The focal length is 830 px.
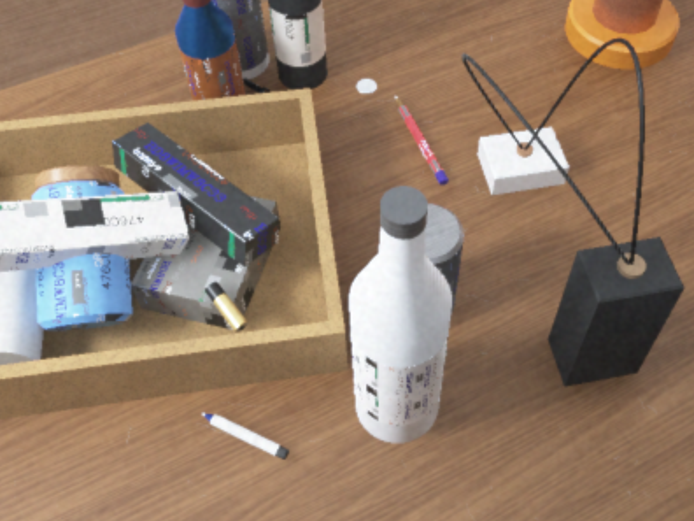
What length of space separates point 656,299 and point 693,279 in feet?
0.67

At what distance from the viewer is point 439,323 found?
1.956ft

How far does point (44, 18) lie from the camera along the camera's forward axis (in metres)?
2.30

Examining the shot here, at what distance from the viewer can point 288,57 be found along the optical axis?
951mm

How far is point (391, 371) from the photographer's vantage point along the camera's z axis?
63.0 centimetres

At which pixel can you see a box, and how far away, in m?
(60, 230), 0.733 m

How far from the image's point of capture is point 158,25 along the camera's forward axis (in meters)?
2.27

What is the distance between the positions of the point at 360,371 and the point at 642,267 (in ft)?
0.78

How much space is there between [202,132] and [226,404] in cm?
30.6

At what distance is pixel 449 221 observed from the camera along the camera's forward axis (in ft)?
2.39

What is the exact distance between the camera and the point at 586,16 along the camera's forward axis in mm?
1001

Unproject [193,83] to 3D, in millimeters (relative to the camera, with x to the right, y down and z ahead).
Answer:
(-170, -196, 920)

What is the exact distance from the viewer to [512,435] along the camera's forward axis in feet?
2.45

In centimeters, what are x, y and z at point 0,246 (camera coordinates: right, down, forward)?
(-28.7, -1.2, 70.5)

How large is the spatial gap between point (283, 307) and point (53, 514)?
0.27m
